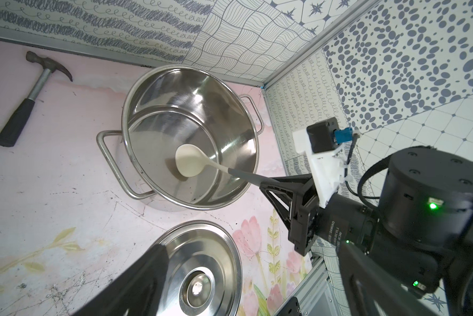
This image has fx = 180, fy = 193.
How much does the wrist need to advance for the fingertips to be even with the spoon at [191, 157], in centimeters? Still 32.5 centimeters.
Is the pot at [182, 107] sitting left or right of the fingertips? I'm going with left.
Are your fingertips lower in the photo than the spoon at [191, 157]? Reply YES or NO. YES.
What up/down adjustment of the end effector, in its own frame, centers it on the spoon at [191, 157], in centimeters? The gripper should go 12.3 centimeters down.
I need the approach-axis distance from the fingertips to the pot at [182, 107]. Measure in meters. I'd say 0.407 meters.
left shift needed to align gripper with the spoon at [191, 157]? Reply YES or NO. YES
